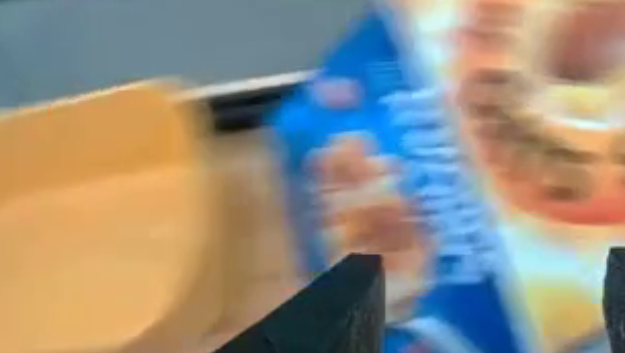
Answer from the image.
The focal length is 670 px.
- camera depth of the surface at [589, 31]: 24 centimetres.
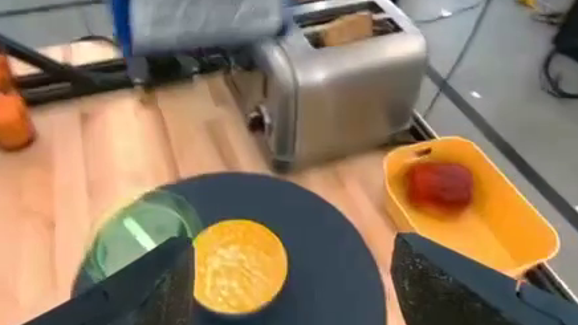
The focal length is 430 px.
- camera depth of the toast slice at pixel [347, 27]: 60 centimetres.
